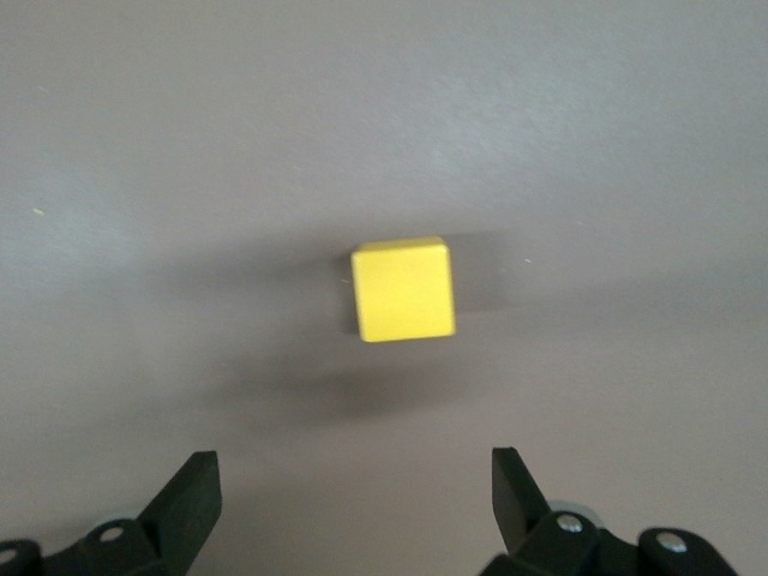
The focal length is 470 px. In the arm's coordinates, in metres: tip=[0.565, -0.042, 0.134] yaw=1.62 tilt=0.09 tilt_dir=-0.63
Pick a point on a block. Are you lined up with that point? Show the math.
Block: pixel (403, 288)
Spot straight below the gripper: (381, 339)
Error right in the image ≈ 0.015 m
Error up in the image ≈ 0.041 m
Image right, in the arm's axes = (cos(yaw), sin(yaw)) = (cos(1.62), sin(1.62)) = (-0.049, 0.999)
Image up, in the arm's axes = (-sin(yaw), cos(yaw)) = (-0.999, -0.049)
Move = error right · image right + error up · image up = 0.015 · (-0.049, 0.999) + 0.041 · (-0.999, -0.049) = (-0.042, 0.013) m
New position = tip + move = (0.565, -0.042) + (-0.042, 0.013) = (0.523, -0.029) m
Distance to move = √((-0.042)² + 0.013²) = 0.044 m
Lined up (within 0.02 m)? 0.044 ≥ 0.02, so no
